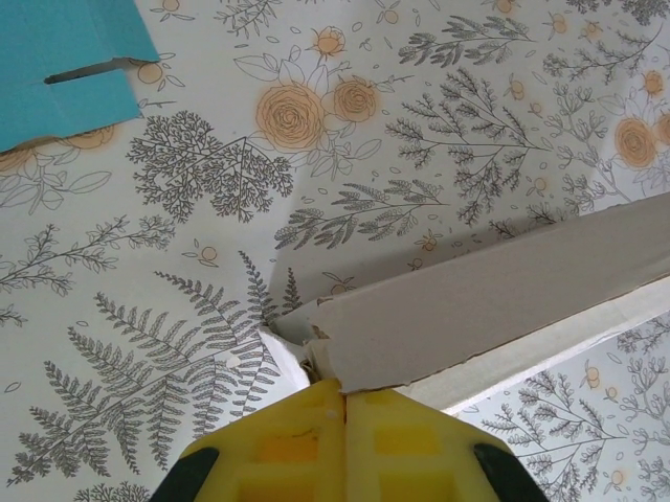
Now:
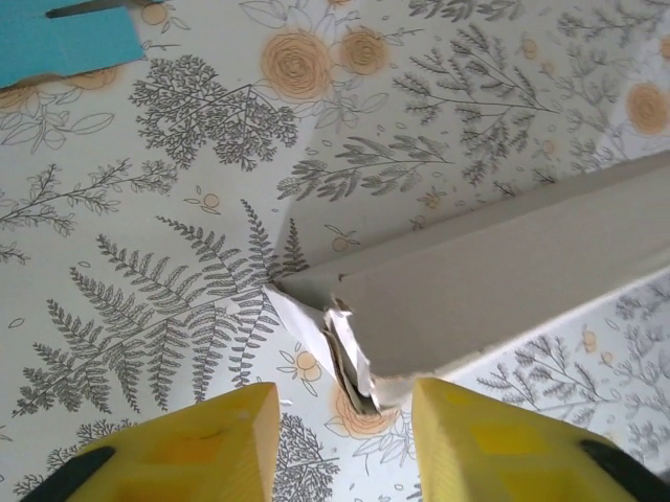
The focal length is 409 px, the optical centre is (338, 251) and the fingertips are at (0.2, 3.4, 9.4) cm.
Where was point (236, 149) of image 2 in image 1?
[232, 200]
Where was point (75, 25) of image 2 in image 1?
[73, 89]
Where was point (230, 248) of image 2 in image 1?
[229, 300]
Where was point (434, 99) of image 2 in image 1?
[427, 143]
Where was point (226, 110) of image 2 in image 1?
[222, 163]
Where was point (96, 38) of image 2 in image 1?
[94, 99]
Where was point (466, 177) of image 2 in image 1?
[461, 218]
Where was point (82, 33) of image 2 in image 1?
[79, 96]
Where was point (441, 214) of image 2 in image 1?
[438, 256]
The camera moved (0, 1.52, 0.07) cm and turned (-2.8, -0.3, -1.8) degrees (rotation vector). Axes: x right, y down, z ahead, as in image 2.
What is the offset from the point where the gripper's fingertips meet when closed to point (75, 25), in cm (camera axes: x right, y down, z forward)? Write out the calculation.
Same point in image 1: (73, 89)
Lens distortion: small
Without the rotation = (73, 89) rotated by (2.8, 0.3, 1.8) degrees = (76, 58)
Disparity in y = 58 - 25 = 33 px
Pixels from centre = 58 - 251 = -193 px
Depth = (focal length × move down - pixels from centre × move ahead) / disparity = (409 × 1.52 - (-193) × 0.07) / 33 = (621.68 - (-13.51)) / 33 = 635.19 / 33 = 19.2 cm
Right of the camera ≈ -12.5 cm
Down from the camera ≈ -10.7 cm
From the fingertips = (right, down, depth) - fingertips = (-12.5, -10.7, 19.2) - (0.2, 3.4, 9.4) = (-12.7, -14.1, 9.8) cm
Would the fingertips close on that exact spot? no
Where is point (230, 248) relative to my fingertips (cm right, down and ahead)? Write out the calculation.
Same point in image 1: (229, 300)
Lens distortion: small
Without the rotation = (229, 300) rotated by (2.8, 0.3, 1.8) degrees = (231, 276)
Disparity in y = 276 - 248 = 28 px
Pixels from centre = 276 - 251 = 25 px
Depth = (focal length × move down - pixels from centre × move ahead) / disparity = (409 × 1.52 - 25 × 0.07) / 28 = (621.68 - 1.75) / 28 = 619.93 / 28 = 22.1 cm
Right of the camera = (x - centre x) × depth / focal length = (230 - 338) × 22.1 / 409 = -5.8 cm
Down from the camera = (y - centre y) × depth / focal length = (248 - 251) × 22.1 / 409 = -0.2 cm
From the fingertips = (right, down, depth) - fingertips = (-5.8, -0.2, 22.1) - (0.2, 3.4, 9.4) = (-6.0, -3.6, 12.7) cm
Would the fingertips close on that exact spot? no
